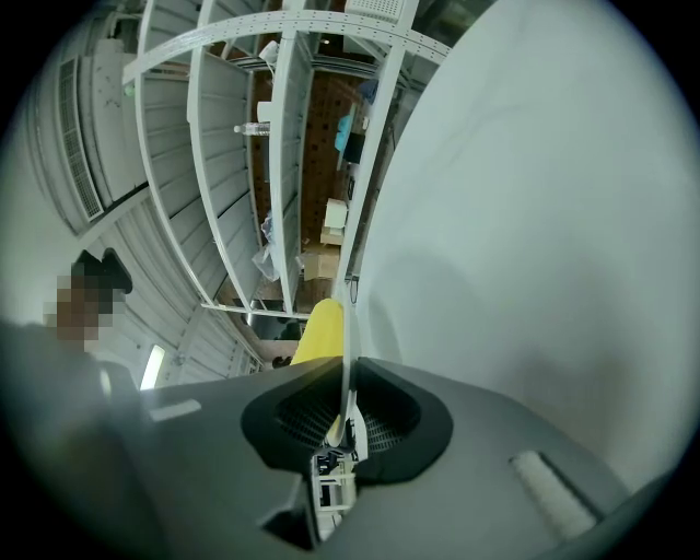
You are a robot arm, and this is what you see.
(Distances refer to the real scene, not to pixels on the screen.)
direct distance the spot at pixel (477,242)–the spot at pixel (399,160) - 14.2 cm.
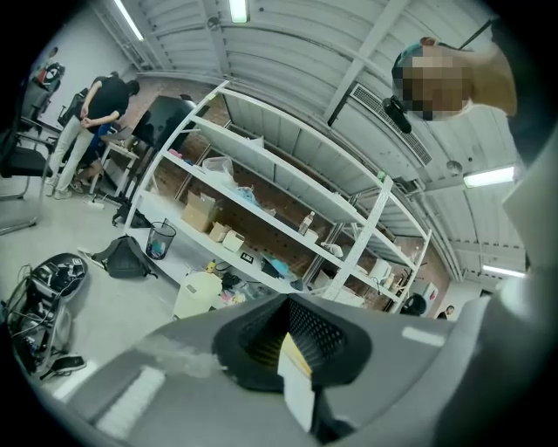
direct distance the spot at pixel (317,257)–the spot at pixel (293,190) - 81.3 cm.
